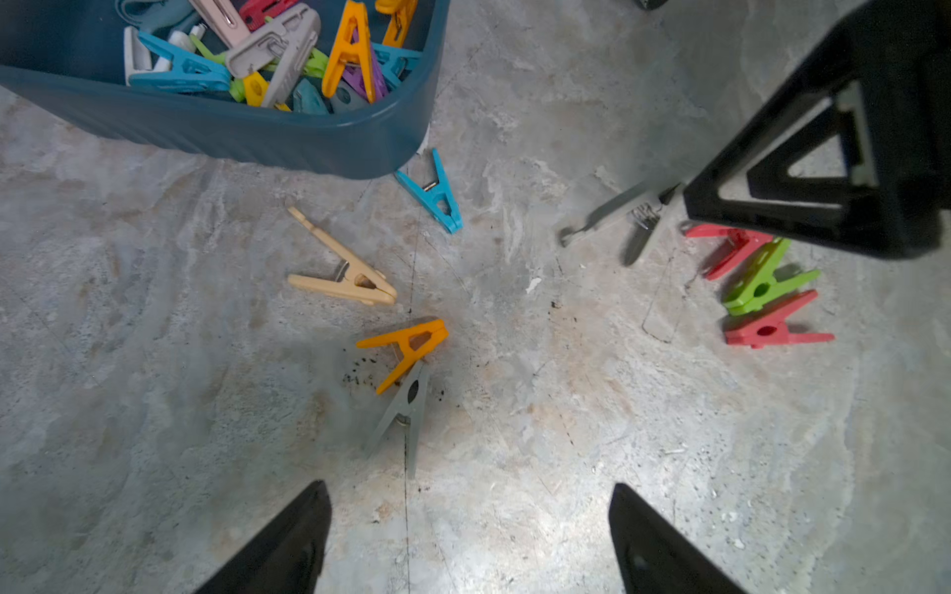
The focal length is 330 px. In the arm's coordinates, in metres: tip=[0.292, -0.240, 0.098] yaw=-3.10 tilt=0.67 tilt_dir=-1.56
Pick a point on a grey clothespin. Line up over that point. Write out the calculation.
Grey clothespin: pixel (407, 405)
Where the gripper would land: (466, 435)
Offset right in the picture ≈ -0.030 m
Offset up in the picture ≈ 0.016 m
Picture right, in the arm's axes = (cos(yaw), sin(yaw)) = (cos(-3.10), sin(-3.10)) = (-0.999, -0.042)
Picture up, in the arm's axes = (-sin(yaw), cos(yaw)) = (0.042, -0.999)
Move = offset right * picture right + offset up * picture up = -0.030 * (-0.999, -0.042) + 0.016 * (0.042, -0.999) = (0.031, -0.015) m
Target = tip + move = (0.292, -0.240) + (0.031, -0.015) = (0.323, -0.255) m
Distance to move = sqrt(0.031^2 + (-0.015)^2) = 0.034 m
Already lined up (within 0.02 m)? 0.034 >= 0.02, so no
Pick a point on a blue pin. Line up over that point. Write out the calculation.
Blue pin: pixel (437, 192)
Where the gripper would land: (466, 435)
Offset right in the picture ≈ -0.017 m
Offset up in the picture ≈ 0.128 m
Picture right, in the arm's axes = (cos(yaw), sin(yaw)) = (cos(-3.10), sin(-3.10)) = (-0.999, -0.042)
Picture up, in the arm's axes = (-sin(yaw), cos(yaw)) = (0.042, -0.999)
Move = offset right * picture right + offset up * picture up = -0.017 * (-0.999, -0.042) + 0.128 * (0.042, -0.999) = (0.022, -0.127) m
Target = tip + move = (0.292, -0.240) + (0.022, -0.127) = (0.314, -0.367) m
Distance to move = sqrt(0.022^2 + (-0.127)^2) = 0.129 m
Already lined up (within 0.02 m)? 0.129 >= 0.02, so no
